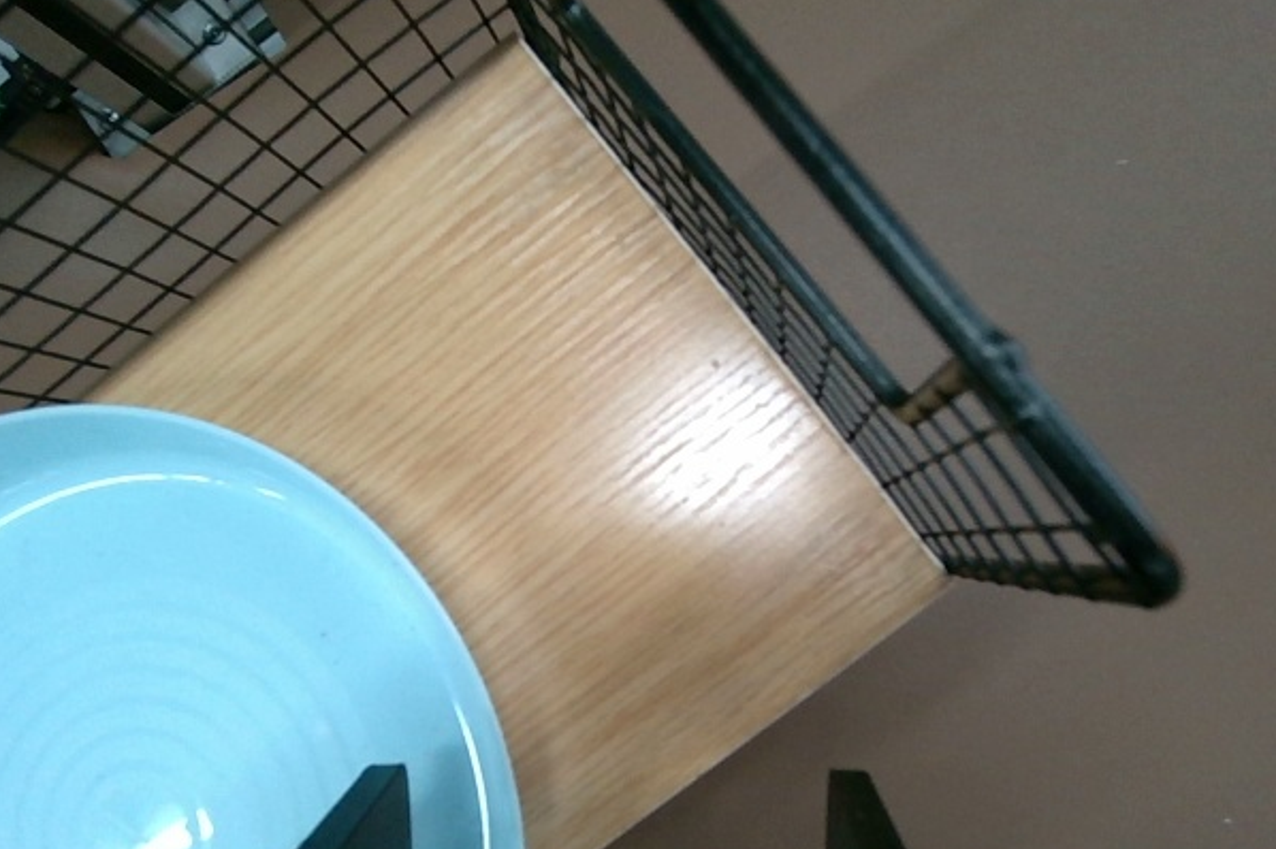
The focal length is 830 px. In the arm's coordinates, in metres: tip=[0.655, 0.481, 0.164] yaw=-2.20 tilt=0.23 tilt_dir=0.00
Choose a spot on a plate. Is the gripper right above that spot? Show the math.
Plate: at (216, 641)
Going straight down, the gripper lands at: (633, 789)
Gap right in the picture ≈ -0.090 m
Gap up in the picture ≈ 0.031 m
Picture right, in the arm's axes = (cos(yaw), sin(yaw)) = (cos(-2.20), sin(-2.20)) = (-0.589, -0.808)
Picture up, in the arm's axes = (-sin(yaw), cos(yaw)) = (0.808, -0.589)
Move = gap right × picture right + gap up × picture up = -0.090 × (-0.589, -0.808) + 0.031 × (0.808, -0.589) = (0.078, 0.054) m
New position = tip + move = (0.655, 0.481) + (0.078, 0.054) = (0.733, 0.535) m
Distance to move = √(0.078² + 0.054²) = 0.095 m
Lined up (within 0.02 m)? 0.095 ≥ 0.02, so no
